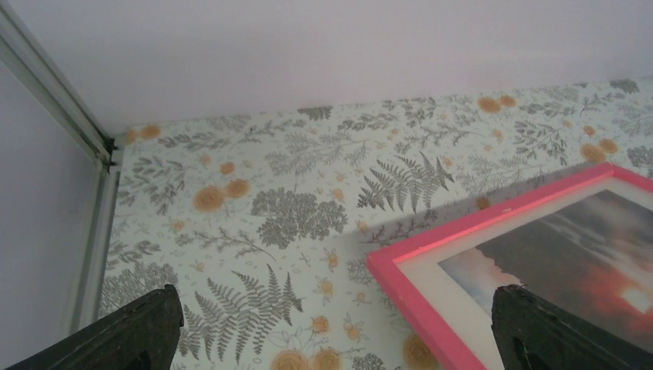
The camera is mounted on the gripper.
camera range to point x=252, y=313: 15.0 inches
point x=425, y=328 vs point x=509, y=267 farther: Point x=509, y=267
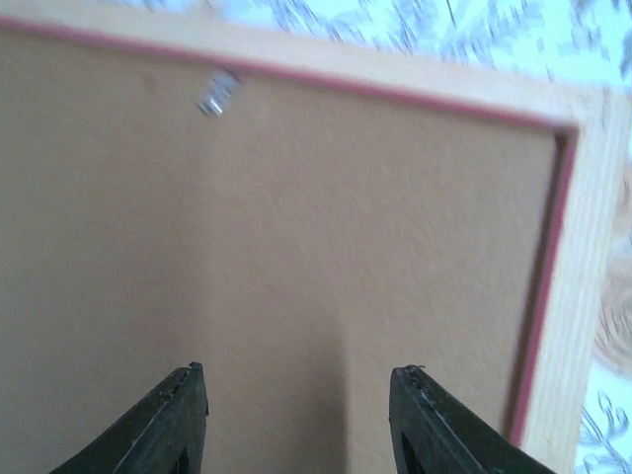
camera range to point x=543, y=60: 6.1 inches
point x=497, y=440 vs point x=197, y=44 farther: Point x=197, y=44
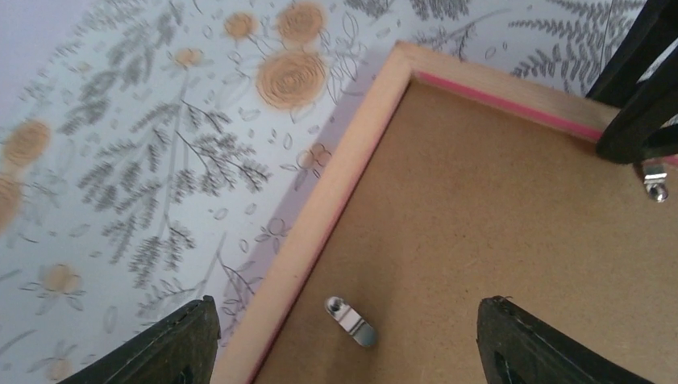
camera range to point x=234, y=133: 7.4 inches
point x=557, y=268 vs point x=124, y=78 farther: Point x=124, y=78
